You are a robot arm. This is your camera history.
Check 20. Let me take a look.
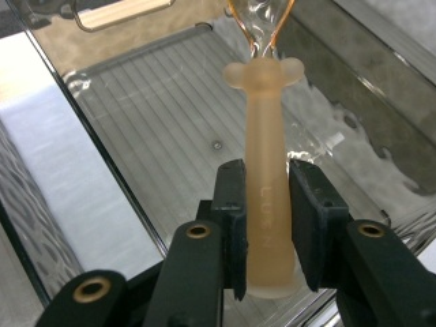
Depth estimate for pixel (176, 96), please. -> 10.0in
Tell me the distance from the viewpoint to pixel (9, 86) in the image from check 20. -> 9.8in
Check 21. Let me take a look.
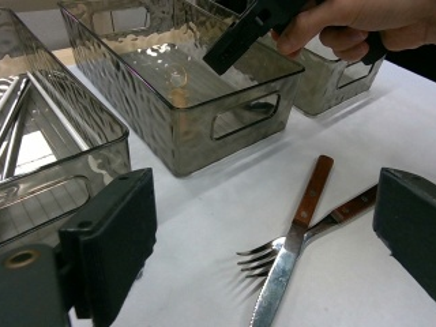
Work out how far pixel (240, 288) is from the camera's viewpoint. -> 8.0in
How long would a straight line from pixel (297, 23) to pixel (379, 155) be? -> 7.4in
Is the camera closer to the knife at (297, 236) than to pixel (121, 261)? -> No
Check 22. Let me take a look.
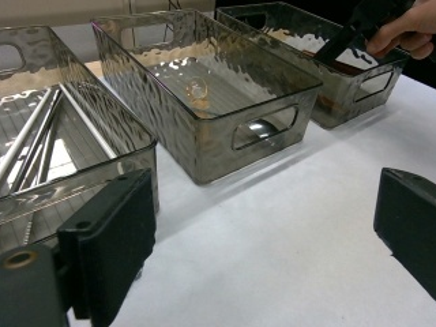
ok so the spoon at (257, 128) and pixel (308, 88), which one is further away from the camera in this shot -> The spoon at (257, 128)
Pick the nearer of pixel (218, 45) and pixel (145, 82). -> Pixel (145, 82)
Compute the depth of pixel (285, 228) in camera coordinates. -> 10.0in
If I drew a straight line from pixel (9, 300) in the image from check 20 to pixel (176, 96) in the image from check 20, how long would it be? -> 7.0in
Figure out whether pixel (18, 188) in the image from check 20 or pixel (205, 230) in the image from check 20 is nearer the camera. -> Pixel (205, 230) in the image from check 20
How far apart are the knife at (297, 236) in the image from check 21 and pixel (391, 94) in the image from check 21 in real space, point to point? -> 12.9in
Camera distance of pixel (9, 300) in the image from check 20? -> 7.0in
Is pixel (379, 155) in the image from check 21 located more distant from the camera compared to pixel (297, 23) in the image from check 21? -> Yes
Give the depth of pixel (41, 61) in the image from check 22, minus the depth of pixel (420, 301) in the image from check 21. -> 6.6in
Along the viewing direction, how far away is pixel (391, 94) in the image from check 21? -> 16.9in
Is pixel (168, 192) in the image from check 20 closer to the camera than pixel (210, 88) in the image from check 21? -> Yes
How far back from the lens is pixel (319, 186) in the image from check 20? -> 3.2in
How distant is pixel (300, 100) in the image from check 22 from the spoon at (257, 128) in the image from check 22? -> 3.0in
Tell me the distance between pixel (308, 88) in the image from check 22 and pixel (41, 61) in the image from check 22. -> 12.5in
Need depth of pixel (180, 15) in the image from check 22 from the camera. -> 17.4in
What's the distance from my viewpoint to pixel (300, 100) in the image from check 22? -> 11.3in
